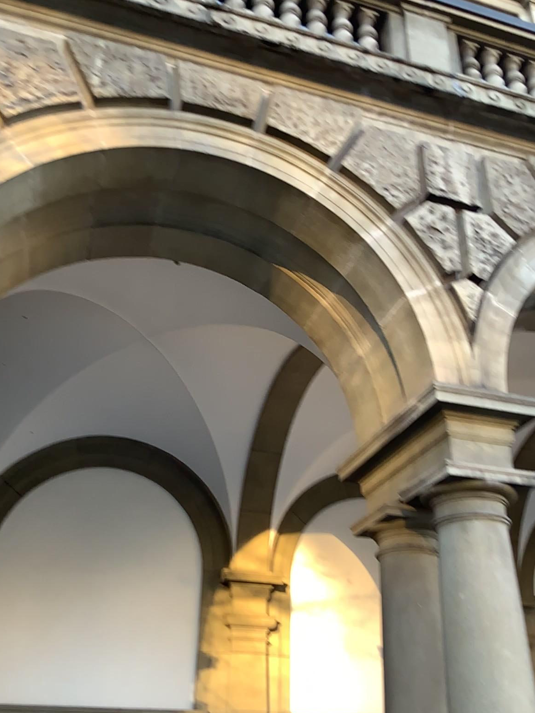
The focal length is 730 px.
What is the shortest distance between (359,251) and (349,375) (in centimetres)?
90

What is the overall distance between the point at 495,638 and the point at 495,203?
2.62m

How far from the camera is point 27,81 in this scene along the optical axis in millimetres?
3893

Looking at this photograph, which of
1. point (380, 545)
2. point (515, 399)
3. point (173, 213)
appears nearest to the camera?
point (515, 399)

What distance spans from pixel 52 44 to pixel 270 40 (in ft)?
4.19

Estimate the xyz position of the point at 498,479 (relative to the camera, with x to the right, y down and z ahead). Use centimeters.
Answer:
(114, 61, 359)

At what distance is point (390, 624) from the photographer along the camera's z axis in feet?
13.1

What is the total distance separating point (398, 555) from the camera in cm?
408

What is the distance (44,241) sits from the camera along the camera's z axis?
4417 mm

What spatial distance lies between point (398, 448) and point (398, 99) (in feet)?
7.30

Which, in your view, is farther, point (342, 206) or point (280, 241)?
point (280, 241)

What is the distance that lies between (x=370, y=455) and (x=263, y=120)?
210 centimetres

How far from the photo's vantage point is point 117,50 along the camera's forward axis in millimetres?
4195

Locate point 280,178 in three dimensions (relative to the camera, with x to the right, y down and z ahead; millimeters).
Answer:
(75, -1019, 4229)

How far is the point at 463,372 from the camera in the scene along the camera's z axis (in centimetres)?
397

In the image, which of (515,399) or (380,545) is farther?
(380,545)

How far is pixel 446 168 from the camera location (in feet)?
15.0

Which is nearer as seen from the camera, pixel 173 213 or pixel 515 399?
pixel 515 399

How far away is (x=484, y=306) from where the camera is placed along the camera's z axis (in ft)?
13.8

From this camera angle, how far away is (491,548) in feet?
11.4

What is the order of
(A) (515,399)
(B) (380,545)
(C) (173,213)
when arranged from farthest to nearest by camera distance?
1. (C) (173,213)
2. (B) (380,545)
3. (A) (515,399)

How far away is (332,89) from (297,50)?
0.31m

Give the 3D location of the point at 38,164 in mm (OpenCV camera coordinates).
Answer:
(-1160, -970, 3759)
